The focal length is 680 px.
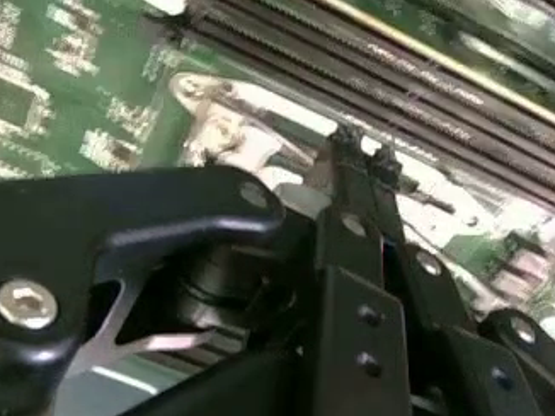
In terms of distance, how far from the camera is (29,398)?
0.072 meters

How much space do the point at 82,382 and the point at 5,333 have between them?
190 millimetres

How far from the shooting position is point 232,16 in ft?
0.571

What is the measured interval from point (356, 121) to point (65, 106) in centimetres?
8.4

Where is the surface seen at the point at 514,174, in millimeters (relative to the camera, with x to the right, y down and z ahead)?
(68, -10, 193)

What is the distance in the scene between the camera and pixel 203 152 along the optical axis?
19.6 cm

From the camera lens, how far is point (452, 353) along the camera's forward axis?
93mm

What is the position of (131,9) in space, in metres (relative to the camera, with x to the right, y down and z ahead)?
(-0.038, -0.052, 0.178)

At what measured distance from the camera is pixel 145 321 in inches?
4.15

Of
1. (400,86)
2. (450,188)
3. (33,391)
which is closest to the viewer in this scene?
(33,391)

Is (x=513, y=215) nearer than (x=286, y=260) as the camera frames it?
No

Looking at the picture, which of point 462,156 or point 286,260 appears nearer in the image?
point 286,260

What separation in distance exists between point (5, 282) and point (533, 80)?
0.130 m

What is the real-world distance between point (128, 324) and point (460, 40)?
102 mm

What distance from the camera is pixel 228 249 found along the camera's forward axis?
4.18 inches

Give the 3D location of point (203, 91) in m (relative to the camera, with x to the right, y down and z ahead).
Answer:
(-0.020, -0.032, 0.189)

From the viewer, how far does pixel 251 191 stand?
0.376 ft

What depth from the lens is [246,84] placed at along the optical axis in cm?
18.7

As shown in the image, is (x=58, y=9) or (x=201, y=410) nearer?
(x=201, y=410)

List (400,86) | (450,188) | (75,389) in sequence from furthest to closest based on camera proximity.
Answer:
(75,389) > (450,188) > (400,86)

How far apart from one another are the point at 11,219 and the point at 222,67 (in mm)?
111

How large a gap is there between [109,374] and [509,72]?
0.179 m

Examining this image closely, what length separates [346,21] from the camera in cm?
17.1
